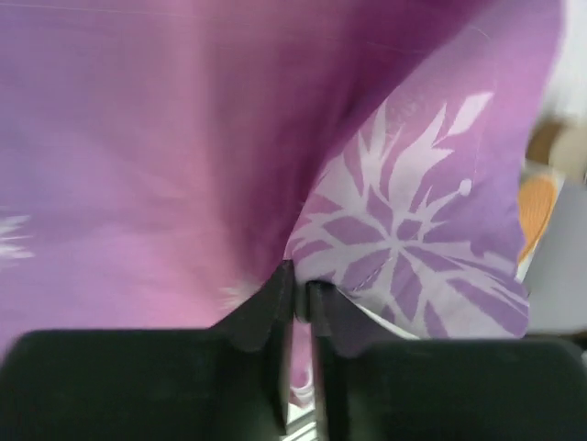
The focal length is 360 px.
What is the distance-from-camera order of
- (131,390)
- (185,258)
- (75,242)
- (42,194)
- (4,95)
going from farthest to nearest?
(185,258), (75,242), (42,194), (4,95), (131,390)

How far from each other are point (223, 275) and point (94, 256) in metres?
0.096

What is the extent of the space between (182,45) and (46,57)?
69 mm

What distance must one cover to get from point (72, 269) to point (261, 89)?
0.560 ft

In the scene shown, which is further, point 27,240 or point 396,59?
point 396,59

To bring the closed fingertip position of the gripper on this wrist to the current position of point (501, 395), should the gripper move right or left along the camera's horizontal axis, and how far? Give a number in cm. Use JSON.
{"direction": "right", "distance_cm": 1.6}

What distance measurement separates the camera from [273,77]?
0.804ft

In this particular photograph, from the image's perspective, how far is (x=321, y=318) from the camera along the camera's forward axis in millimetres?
86

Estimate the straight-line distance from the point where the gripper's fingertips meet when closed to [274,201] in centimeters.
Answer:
14.4

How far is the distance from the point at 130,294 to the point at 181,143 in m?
0.114

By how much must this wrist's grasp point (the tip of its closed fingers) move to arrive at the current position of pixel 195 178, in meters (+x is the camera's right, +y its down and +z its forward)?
(-0.071, -0.048, 0.096)

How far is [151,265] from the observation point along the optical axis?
25.4 cm

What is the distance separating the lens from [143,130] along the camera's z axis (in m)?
0.215

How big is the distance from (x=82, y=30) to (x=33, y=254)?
130mm

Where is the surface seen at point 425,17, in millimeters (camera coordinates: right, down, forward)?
(94, -150, 263)

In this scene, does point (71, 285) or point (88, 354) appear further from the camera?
point (71, 285)

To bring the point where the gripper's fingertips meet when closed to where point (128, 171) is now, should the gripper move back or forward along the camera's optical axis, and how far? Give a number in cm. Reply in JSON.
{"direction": "forward", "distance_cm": 7.1}

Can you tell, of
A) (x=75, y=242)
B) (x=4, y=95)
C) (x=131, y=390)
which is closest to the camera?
(x=131, y=390)

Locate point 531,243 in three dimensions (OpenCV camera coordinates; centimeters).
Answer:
(38.8, 3.6, 59.1)

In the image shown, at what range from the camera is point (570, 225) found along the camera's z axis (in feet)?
2.150

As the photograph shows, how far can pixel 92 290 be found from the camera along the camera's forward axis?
239 mm

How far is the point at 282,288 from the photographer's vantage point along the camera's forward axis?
0.351 ft

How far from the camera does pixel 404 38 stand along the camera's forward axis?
26.5 cm

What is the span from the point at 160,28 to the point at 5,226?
141 millimetres

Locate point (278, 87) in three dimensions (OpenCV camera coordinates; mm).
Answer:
(-14, -93, 249)

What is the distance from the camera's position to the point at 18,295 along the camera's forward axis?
217mm

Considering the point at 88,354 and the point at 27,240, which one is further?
the point at 27,240
